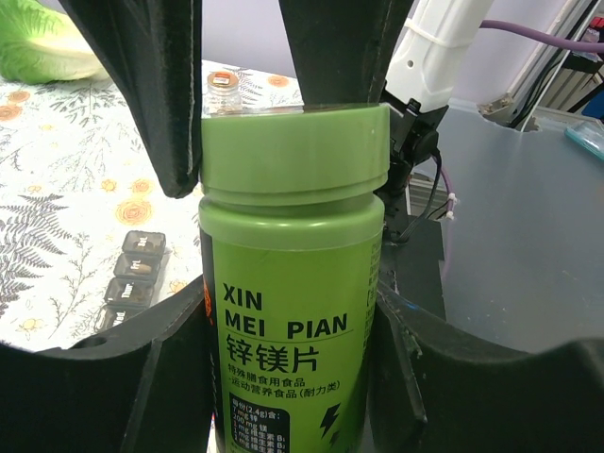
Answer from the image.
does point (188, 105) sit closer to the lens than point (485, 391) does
No.

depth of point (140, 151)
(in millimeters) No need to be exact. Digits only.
494

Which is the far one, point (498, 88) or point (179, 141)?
point (498, 88)

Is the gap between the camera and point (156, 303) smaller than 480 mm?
Yes.

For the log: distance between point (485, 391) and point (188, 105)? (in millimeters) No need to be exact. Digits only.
74

